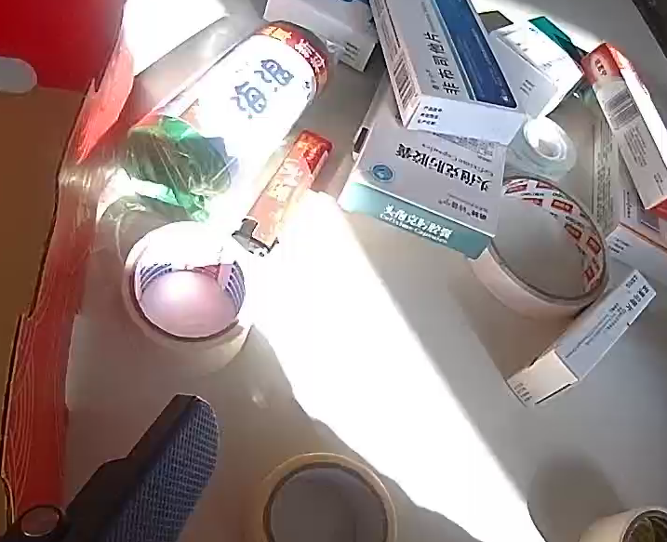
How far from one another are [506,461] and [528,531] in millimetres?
32

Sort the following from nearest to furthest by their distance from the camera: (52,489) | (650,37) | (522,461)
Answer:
(52,489)
(522,461)
(650,37)

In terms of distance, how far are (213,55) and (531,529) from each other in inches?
10.85

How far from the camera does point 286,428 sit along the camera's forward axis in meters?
0.21

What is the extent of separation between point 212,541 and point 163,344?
0.224ft

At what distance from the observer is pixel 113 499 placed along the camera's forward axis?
0.268ft

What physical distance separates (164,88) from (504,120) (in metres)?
0.17

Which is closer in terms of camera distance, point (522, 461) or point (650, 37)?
point (522, 461)

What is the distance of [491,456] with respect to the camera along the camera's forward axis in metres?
0.23

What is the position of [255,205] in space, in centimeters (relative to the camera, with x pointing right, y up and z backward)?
(-3.3, 2.6, -23.6)

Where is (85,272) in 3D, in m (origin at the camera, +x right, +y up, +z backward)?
(-0.095, -0.002, -0.204)

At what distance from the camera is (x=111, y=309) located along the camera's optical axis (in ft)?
0.67

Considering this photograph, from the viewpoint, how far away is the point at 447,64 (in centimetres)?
25.8

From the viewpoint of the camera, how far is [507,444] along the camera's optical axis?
231 millimetres

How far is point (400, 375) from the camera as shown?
0.23 metres

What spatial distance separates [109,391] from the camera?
190 millimetres

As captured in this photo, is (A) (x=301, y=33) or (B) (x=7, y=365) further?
(A) (x=301, y=33)

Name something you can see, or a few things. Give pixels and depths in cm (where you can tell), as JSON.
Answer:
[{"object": "white canister", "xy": [249, 96], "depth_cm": 23.0}, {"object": "printed roll", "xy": [184, 291], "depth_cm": 21.9}, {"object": "wide pale ring", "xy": [328, 519]}, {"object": "crumpled green bag", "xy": [175, 161], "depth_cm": 20.4}]
